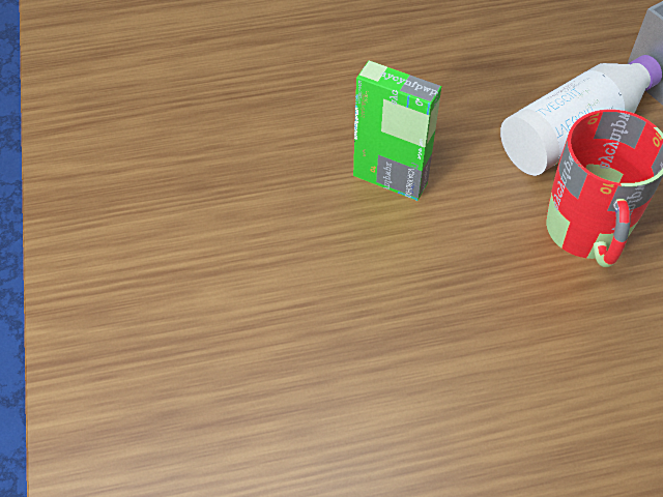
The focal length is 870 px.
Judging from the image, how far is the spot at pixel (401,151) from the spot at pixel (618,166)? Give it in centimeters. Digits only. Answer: 18
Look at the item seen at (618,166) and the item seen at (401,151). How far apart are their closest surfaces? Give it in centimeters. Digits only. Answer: 10
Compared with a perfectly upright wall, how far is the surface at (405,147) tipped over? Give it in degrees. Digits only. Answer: 0
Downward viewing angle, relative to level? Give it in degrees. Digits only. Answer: 56
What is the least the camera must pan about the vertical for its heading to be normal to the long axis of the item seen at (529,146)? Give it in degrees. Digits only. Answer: 36
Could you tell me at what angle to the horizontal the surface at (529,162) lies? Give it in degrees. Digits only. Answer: 90
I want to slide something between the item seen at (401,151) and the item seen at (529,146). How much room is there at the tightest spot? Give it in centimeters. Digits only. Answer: 8
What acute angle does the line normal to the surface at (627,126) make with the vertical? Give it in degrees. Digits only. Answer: 90
